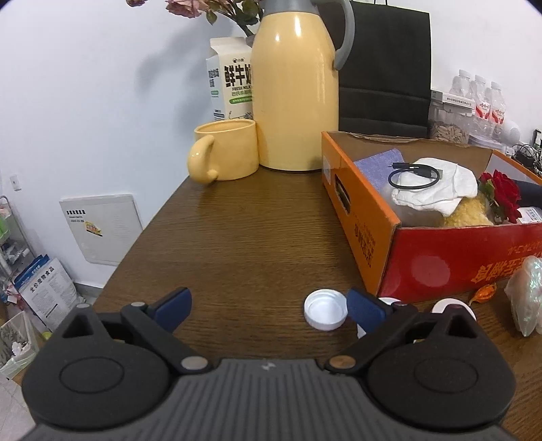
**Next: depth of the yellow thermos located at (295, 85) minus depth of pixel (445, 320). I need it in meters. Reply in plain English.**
by 0.238 m

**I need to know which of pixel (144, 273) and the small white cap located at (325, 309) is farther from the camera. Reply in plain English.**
I think pixel (144, 273).

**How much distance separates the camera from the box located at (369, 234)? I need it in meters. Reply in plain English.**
0.165 m, roughly.

